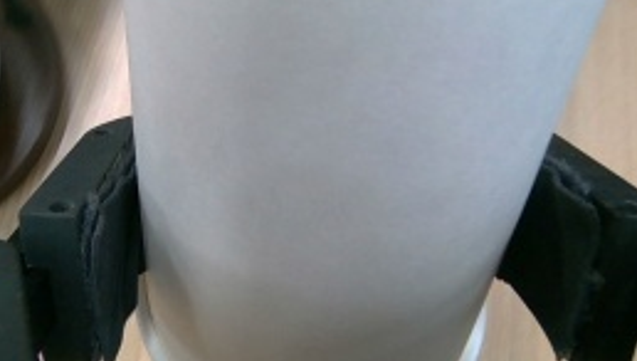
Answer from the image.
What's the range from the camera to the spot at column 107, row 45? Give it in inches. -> It's about 7.3 inches away.
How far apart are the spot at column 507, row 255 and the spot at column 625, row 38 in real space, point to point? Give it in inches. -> 7.8 inches or so.
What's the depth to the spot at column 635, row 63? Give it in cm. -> Depth: 24.5 centimetres.
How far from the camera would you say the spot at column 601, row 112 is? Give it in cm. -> The camera is 23.3 centimetres from the spot at column 601, row 112.
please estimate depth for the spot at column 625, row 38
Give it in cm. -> Looks like 24.7 centimetres.
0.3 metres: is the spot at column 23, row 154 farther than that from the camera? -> no
